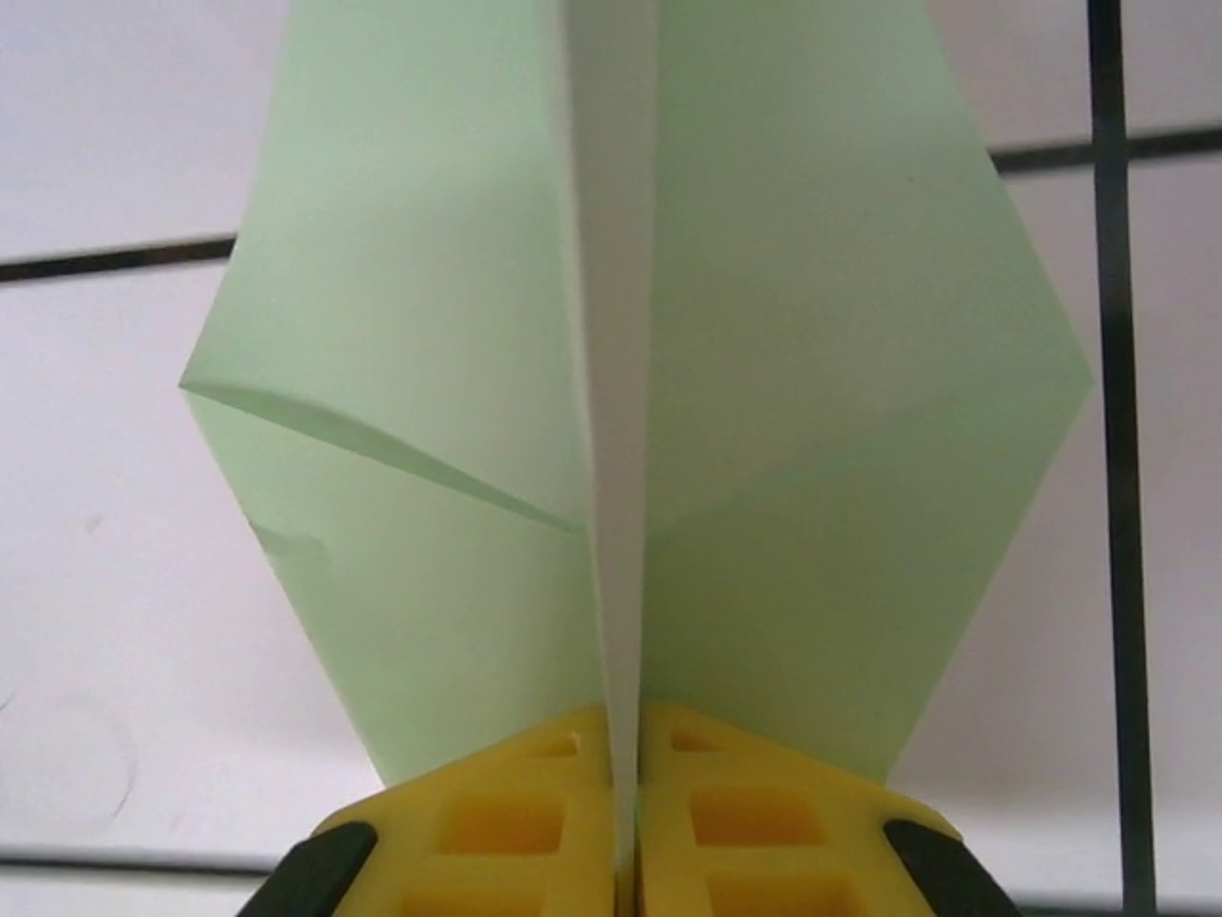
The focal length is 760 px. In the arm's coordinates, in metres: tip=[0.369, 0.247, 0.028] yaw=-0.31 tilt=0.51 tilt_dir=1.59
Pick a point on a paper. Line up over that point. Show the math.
Paper: pixel (558, 230)
Spot straight below the gripper: (643, 711)
Gap right in the image ≈ -0.010 m
Gap up in the image ≈ 0.068 m
Image right, in the arm's axes = (cos(yaw), sin(yaw)) = (cos(-0.31), sin(-0.31)) = (0.952, -0.305)
Image up, in the arm's axes = (-sin(yaw), cos(yaw)) = (0.305, 0.952)
Move = gap right × image right + gap up × image up = -0.010 × (0.952, -0.305) + 0.068 × (0.305, 0.952) = (0.011, 0.068) m
New position = tip + move = (0.369, 0.247) + (0.011, 0.068) = (0.380, 0.315) m
Length of the move = √(0.011² + 0.068²) = 0.069 m
Lined up before the move (within 0.02 m)? 0.069 ≥ 0.02, so no
